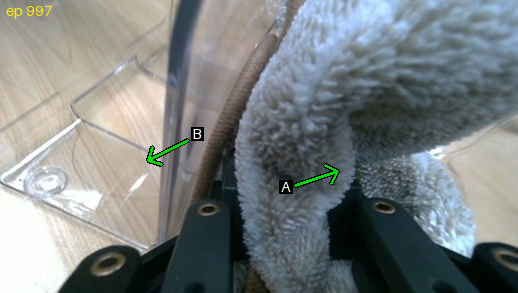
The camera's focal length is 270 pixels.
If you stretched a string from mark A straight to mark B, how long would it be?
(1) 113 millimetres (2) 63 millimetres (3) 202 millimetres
1
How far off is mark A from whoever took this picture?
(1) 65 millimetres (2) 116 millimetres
1
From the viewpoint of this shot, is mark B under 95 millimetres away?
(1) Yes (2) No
2
